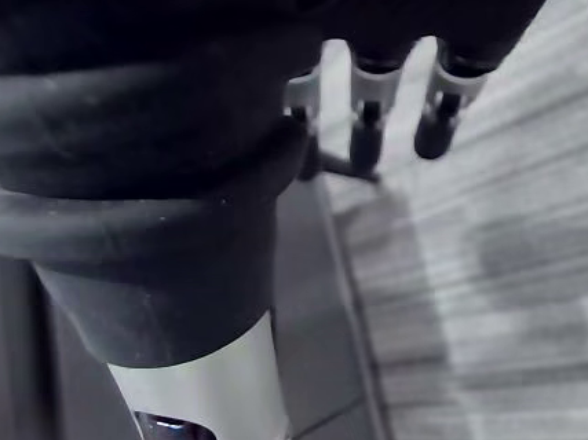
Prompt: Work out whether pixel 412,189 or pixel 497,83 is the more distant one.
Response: pixel 412,189

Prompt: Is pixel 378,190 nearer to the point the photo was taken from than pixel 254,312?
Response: no

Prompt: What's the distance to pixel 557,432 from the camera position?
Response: around 0.568 meters

